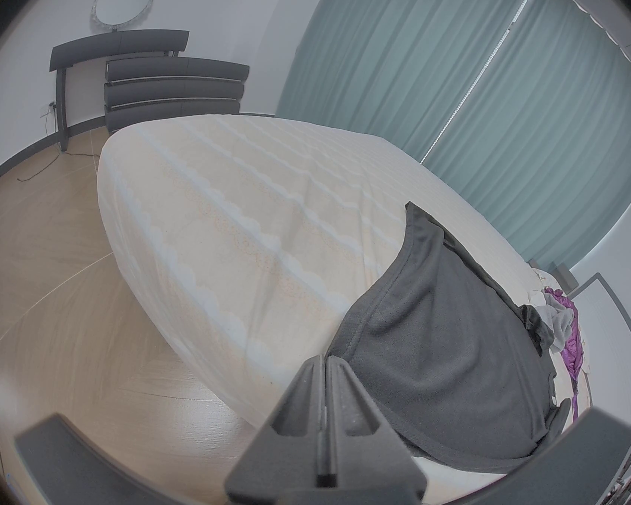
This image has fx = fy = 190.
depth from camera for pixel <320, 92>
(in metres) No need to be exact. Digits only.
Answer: 1.61
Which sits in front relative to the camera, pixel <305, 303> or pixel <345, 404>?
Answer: pixel <345, 404>
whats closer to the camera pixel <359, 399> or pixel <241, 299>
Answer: pixel <359, 399>
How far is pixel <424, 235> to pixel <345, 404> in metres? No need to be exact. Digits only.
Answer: 0.33
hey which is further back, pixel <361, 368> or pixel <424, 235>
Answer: pixel <424, 235>
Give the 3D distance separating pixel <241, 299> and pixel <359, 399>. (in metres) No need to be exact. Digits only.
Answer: 0.11
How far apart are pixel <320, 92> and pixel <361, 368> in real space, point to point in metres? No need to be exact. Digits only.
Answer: 2.23
